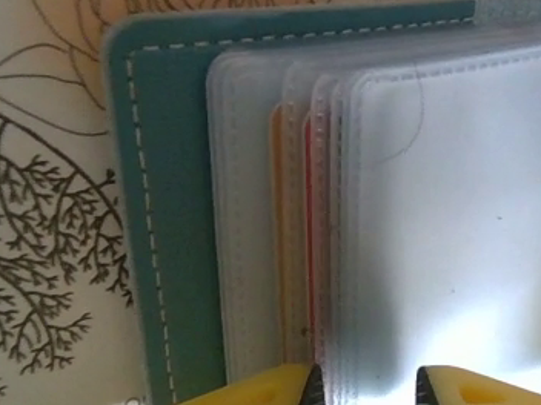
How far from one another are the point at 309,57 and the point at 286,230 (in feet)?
0.080

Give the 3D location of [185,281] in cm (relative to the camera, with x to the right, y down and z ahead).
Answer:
(-1.2, 1.2, 9.2)

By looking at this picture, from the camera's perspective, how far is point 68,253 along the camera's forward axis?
0.284 ft

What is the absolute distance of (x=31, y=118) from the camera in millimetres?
78

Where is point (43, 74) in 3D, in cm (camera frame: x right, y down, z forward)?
(-2.7, -1.6, 7.6)

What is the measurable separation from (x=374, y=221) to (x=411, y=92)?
0.019 m

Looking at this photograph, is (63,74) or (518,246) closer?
(63,74)

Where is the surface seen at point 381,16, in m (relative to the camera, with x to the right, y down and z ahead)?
(0.017, -0.028, 0.087)

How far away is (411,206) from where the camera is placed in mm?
84

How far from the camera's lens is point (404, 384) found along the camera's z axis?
102 millimetres

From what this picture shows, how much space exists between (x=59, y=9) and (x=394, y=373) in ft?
0.239

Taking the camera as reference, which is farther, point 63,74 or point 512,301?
point 512,301

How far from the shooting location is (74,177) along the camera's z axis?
0.083m

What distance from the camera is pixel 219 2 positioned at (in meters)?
0.081

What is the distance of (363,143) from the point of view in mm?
76

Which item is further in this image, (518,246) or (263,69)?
(518,246)

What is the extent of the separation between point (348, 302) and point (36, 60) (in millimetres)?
52

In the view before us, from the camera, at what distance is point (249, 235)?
0.282ft

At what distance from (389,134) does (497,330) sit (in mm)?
52

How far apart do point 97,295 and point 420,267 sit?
0.156 ft

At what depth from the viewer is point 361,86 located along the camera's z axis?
0.072 metres
